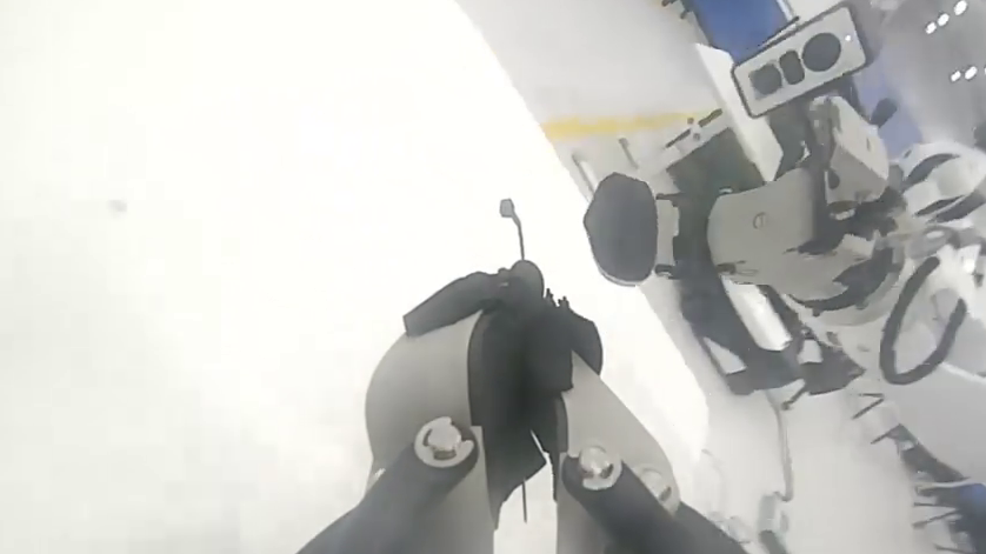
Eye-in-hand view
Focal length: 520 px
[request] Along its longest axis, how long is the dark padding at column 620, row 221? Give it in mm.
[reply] 59 millimetres, roughly.
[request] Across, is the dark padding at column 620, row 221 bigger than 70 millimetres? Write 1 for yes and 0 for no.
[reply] 0
